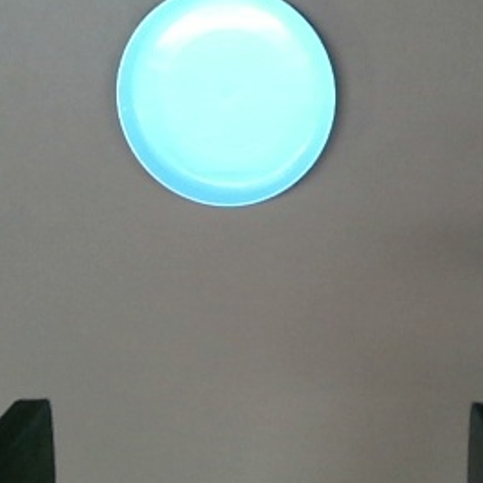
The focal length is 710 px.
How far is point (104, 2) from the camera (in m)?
0.605
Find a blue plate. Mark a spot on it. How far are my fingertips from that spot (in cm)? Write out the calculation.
Where the fingertips would meet: at (260, 442), depth ≈ 16.4 cm
Blue plate: at (223, 77), depth ≈ 60.1 cm
Ahead = object depth − fingertip depth = 60.1 − 16.4 = 43.7 cm
Right of the fingertips ≈ -5.9 cm
Down from the fingertips ≈ -14.6 cm
Distance = √(ahead² + right² + down²) = √(43.7² + (-5.9)² + (-14.6)²) = 46.5 cm
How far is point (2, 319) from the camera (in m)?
0.666
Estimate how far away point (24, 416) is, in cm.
14.0
